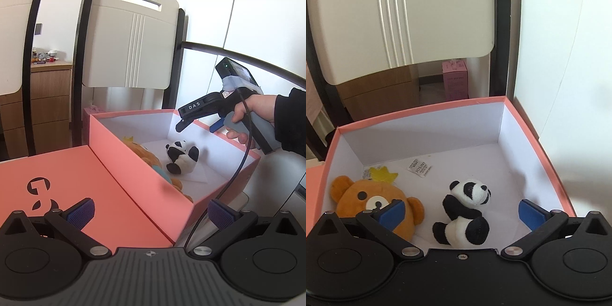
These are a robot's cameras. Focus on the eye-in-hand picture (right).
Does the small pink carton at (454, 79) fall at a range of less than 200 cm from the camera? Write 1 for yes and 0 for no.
1
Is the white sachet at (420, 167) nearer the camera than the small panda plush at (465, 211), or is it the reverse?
the small panda plush
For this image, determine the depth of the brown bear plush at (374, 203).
19.0 cm
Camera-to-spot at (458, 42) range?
24.1 cm
